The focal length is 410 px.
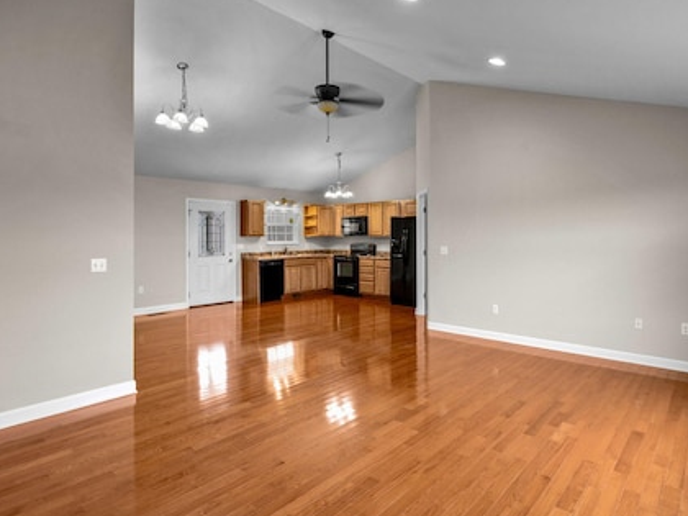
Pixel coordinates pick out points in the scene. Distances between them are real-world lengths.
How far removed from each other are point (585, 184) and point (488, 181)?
3.67 ft

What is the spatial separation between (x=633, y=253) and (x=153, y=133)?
619 centimetres

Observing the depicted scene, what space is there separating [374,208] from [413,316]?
2856 millimetres

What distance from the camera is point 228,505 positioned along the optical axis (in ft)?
7.07

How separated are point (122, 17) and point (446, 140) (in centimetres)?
371

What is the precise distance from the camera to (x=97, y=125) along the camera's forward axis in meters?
3.41

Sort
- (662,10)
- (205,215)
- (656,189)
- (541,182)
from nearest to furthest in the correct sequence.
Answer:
(662,10) → (656,189) → (541,182) → (205,215)

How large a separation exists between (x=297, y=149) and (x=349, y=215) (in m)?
2.29

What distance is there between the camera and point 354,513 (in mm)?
2039

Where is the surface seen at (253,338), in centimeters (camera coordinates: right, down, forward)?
(-114, 101, 553)

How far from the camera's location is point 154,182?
24.6ft

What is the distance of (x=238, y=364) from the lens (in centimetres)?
443

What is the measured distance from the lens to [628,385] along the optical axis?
3525 mm

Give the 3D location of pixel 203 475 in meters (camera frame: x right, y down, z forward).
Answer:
(-0.75, 1.19, 2.43)

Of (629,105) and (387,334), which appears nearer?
(629,105)

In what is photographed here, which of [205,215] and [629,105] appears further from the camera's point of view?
[205,215]

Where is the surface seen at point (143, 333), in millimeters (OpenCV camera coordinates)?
(-2673, 994, 5931)

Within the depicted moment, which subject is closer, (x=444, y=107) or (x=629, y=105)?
(x=629, y=105)

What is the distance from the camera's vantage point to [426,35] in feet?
11.0

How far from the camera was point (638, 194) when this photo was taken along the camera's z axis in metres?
3.92

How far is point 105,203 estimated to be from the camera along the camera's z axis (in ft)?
11.5

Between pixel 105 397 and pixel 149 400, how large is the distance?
346 millimetres

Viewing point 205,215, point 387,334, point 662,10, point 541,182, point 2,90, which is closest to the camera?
point 662,10
